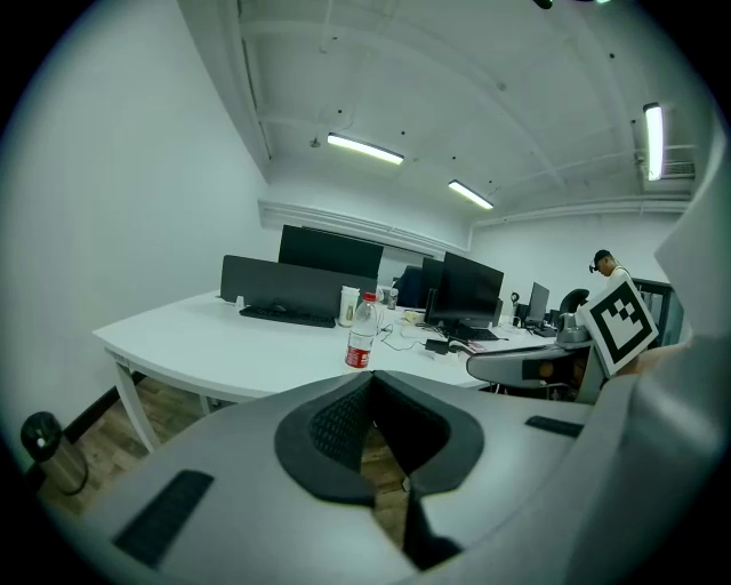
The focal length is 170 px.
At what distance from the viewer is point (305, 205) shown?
312.2 centimetres

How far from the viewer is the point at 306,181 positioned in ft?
10.033

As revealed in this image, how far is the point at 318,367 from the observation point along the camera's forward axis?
1.476ft

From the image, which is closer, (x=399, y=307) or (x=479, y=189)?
(x=399, y=307)

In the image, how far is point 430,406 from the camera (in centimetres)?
6.6

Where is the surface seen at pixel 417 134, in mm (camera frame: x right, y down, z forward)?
(778, -2493, 2150)

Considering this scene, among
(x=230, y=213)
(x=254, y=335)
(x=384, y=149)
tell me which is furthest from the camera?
(x=384, y=149)

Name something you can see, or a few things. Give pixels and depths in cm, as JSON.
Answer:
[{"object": "bottle", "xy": [362, 333], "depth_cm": 41.2}]

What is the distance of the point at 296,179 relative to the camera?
3001mm

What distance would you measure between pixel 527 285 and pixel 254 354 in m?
4.124

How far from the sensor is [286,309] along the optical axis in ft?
2.689

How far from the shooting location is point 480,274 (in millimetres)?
982

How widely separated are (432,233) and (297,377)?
4244mm

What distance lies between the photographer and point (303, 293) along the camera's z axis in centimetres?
84.3

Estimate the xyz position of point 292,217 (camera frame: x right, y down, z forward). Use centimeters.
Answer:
(-152.2, -145.2, 315.8)

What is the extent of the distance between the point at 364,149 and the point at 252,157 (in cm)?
176.5

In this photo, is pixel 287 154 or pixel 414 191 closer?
pixel 287 154

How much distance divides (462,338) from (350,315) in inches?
23.67
